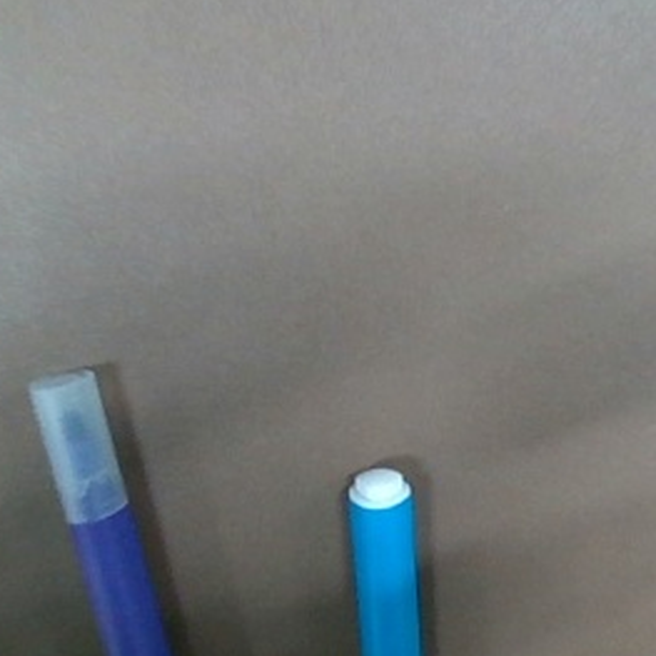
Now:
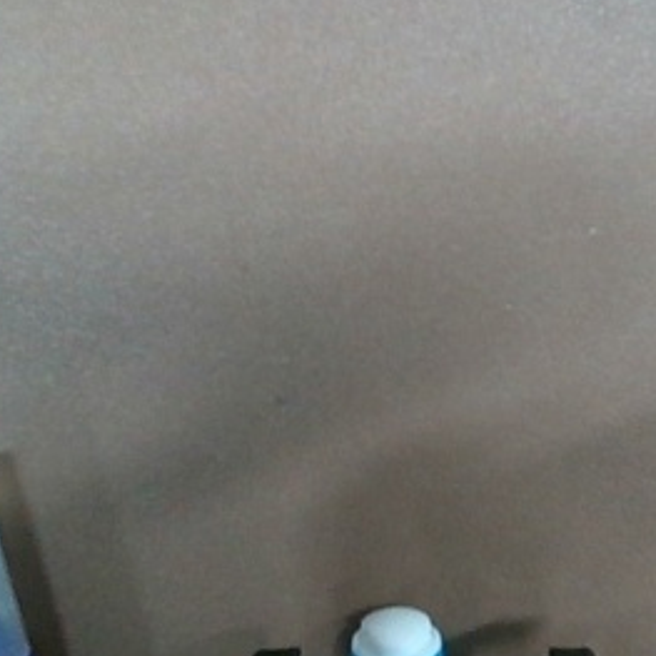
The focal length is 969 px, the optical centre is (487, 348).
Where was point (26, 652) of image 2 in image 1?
[126, 500]
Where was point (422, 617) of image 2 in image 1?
[396, 475]
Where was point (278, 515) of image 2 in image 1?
[297, 404]
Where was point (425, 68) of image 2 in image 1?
[392, 100]
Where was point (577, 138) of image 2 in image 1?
[495, 145]
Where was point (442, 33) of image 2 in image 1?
[403, 77]
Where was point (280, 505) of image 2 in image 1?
[299, 397]
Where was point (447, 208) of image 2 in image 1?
[409, 192]
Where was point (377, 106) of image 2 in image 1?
[361, 125]
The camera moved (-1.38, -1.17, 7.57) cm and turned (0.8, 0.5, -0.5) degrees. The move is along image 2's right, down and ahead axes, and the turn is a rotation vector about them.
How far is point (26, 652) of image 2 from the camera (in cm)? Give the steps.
Same point in image 1: (126, 500)
Lens distortion: small
With the camera's turn undone = (126, 500) rotated by (-0.8, -0.5, 0.5) degrees = (114, 511)
Shift in y = 511 − 652 = -141 px
Pixels from centre = 511 − 348 = 163 px
Depth = (focal length × move down − pixels from centre × move ahead) ÷ shift = (969 × (-1.17) − 163 × 7.57) ÷ (-141) = (-1133.73 − 1233.91) ÷ (-141) = -2367.64 ÷ (-141) = 16.8 cm
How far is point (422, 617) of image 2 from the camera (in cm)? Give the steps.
Same point in image 1: (396, 475)
Lens distortion: small
With the camera's turn undone = (396, 475) rotated by (-0.8, -0.5, 0.5) degrees = (386, 488)
Shift in y = 488 − 617 = -129 px
Pixels from centre = 488 − 348 = 140 px
Depth = (focal length × move down − pixels from centre × move ahead) ÷ shift = (969 × (-1.17) − 140 × 7.57) ÷ (-129) = (-1133.73 − 1059.8) ÷ (-129) = -2193.53 ÷ (-129) = 17.0 cm
